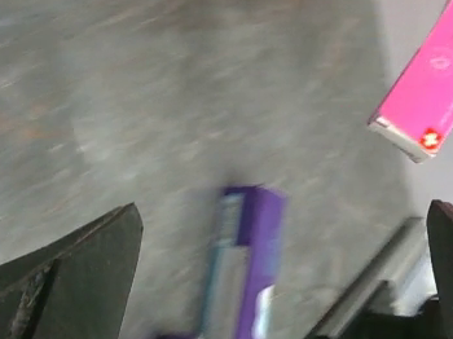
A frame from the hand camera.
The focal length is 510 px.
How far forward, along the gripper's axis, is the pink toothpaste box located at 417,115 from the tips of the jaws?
9.6 centimeters from the fingertips.
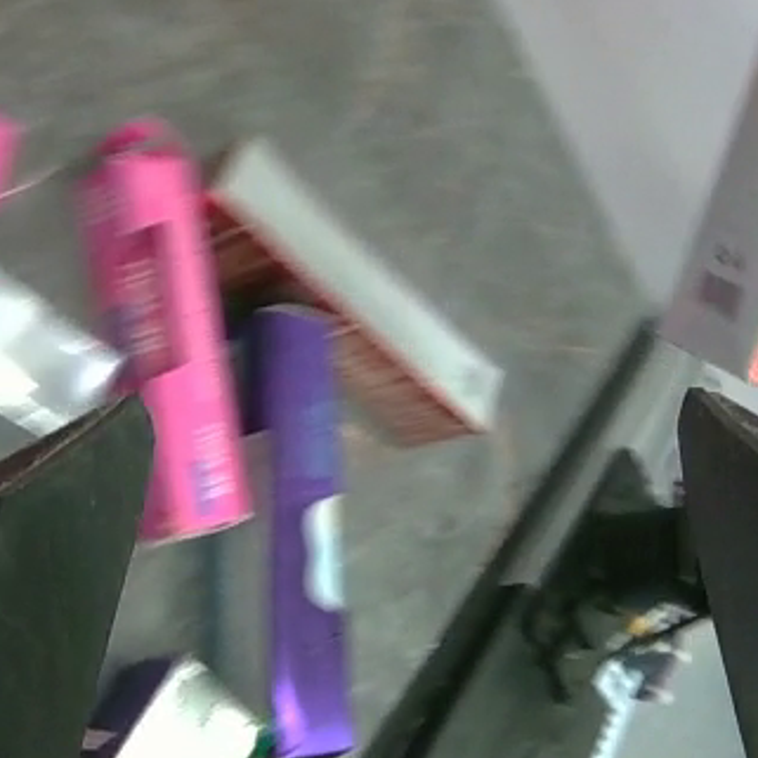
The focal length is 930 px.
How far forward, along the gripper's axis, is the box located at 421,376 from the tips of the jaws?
18.6 centimeters from the fingertips.
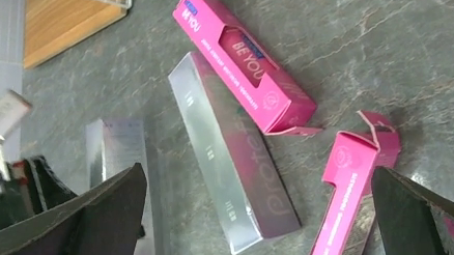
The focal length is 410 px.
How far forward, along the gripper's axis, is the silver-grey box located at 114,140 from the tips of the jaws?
17.2 centimeters from the fingertips.
